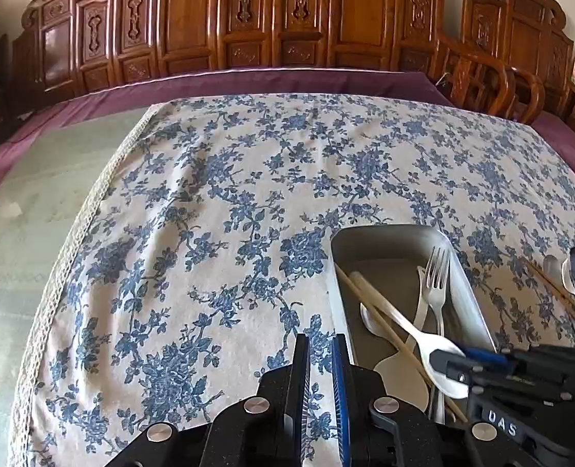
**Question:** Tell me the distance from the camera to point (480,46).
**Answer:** 104.5 cm

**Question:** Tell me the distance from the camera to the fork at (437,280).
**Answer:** 27.8 cm

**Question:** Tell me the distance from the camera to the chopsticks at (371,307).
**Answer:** 26.6 cm

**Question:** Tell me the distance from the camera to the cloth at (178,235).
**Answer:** 36.6 cm

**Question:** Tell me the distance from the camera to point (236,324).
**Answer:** 28.5 cm

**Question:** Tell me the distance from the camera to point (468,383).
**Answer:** 15.3 cm

